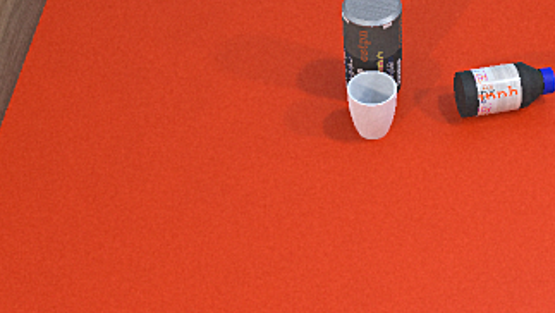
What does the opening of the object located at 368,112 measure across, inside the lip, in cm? 5.0
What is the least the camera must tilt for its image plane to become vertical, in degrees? 47
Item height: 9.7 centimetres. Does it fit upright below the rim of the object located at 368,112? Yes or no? No
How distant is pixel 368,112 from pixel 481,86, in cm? 13.3
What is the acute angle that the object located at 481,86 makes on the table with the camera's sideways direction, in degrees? 8
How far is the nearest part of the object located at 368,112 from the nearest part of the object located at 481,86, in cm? 7.5
